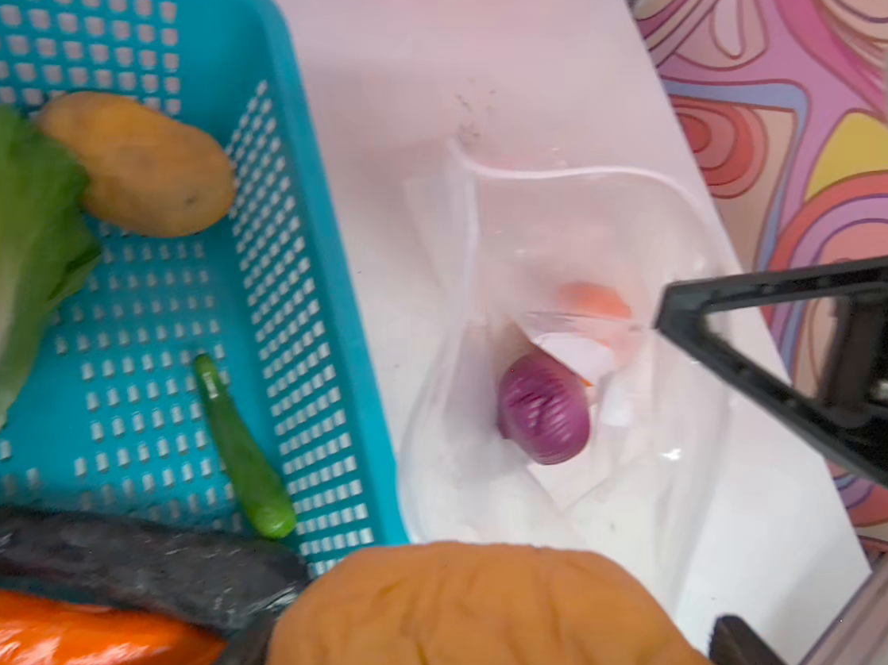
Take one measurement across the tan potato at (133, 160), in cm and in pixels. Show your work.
Real size ≈ 6.0 cm
Edge pixels: (106, 220), (156, 111)
Size in the image = sqrt((156 - 106)^2 + (220 - 111)^2) = 120 px
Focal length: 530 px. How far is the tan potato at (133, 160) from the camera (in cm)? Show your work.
Depth = focal length * real size / size in the image = 530 * 6.0 / 120 = 26.5 cm
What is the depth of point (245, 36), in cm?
28.9
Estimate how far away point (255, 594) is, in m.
0.25
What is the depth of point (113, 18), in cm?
26.4
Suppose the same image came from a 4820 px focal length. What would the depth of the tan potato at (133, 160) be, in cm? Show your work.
Depth = focal length * real size / size in the image = 4820 * 6.0 / 120 = 241.0 cm
